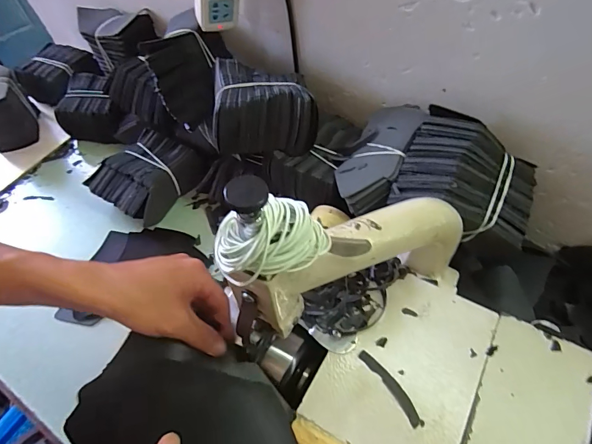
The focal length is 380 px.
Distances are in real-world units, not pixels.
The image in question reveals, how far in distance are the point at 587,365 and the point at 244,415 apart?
314mm

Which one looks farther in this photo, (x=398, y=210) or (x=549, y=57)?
(x=549, y=57)

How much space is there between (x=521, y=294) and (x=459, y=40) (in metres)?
0.308

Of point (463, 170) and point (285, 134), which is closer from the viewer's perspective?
point (463, 170)

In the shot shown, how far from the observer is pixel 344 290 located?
39.5cm

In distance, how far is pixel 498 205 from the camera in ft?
1.311

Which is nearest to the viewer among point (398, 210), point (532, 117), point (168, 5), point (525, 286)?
point (398, 210)

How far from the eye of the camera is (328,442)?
1.047 ft

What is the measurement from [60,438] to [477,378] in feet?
1.618

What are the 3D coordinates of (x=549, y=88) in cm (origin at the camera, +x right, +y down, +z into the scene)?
(26.0, -13.7, 39.1)

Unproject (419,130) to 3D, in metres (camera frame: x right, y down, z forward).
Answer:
(0.140, -0.104, 0.433)

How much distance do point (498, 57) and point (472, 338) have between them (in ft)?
0.944

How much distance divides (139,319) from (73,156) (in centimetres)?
56.8

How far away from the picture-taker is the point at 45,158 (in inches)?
28.87

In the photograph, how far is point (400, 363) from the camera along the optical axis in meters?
0.356

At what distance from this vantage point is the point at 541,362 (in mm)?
354

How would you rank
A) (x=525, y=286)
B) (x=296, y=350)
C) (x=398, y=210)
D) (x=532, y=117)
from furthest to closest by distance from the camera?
1. (x=525, y=286)
2. (x=532, y=117)
3. (x=296, y=350)
4. (x=398, y=210)

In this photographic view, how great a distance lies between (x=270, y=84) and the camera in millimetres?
490

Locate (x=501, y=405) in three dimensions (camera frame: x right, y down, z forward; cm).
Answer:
(17.9, 16.0, 33.3)

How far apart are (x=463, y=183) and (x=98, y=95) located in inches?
26.30

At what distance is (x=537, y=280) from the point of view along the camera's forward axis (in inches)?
18.66

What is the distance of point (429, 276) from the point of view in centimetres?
40.9

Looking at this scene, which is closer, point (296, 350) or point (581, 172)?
point (296, 350)
